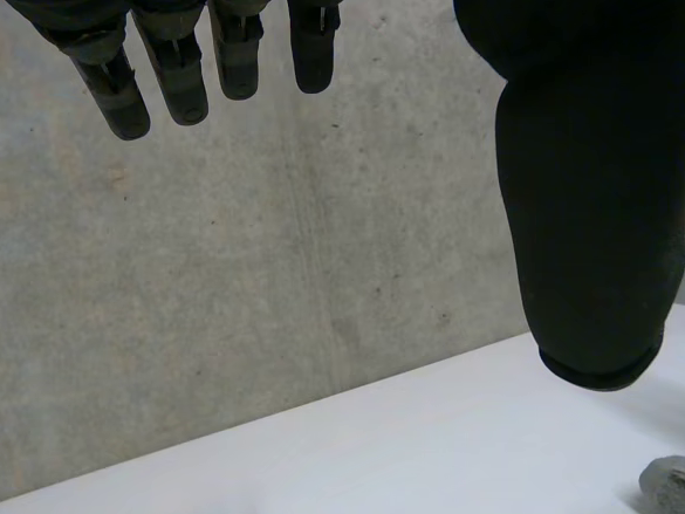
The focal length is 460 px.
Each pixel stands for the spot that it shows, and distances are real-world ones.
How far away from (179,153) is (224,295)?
0.708 feet

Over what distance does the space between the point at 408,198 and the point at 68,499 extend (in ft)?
2.173

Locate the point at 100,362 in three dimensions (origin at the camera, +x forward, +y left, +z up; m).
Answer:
(0.645, 0.348, -0.151)

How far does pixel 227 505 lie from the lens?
0.540 meters

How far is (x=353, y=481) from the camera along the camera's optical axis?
0.543 meters

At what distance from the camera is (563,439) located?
1.779ft

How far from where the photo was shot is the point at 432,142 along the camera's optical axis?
0.773m

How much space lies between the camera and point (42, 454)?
0.632 m

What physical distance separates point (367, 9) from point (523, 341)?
62.2 centimetres

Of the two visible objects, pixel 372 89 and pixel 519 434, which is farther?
pixel 372 89

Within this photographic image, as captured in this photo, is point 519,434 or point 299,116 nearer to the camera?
point 519,434

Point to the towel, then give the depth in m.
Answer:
[680, 491], 0.366 m

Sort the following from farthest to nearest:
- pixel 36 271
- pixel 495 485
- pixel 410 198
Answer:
pixel 410 198 > pixel 36 271 > pixel 495 485

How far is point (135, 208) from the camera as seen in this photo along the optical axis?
0.639 m

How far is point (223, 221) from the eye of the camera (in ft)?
2.231

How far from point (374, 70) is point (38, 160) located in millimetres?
500

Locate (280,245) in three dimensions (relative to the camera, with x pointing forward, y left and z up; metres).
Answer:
(0.711, 0.096, 0.018)

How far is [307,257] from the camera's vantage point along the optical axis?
2.382 ft
